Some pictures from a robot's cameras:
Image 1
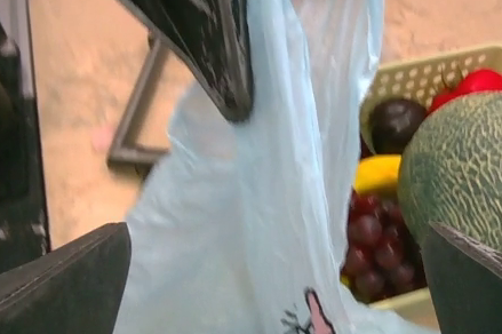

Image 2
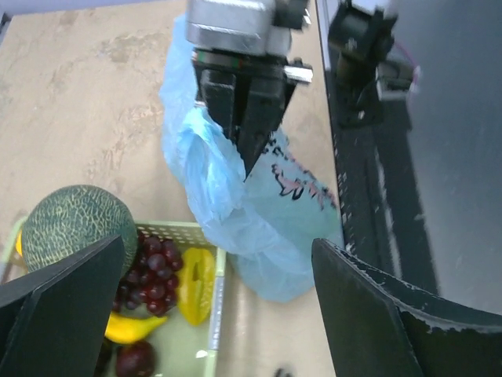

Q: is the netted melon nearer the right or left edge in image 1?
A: right
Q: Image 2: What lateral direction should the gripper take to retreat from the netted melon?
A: right
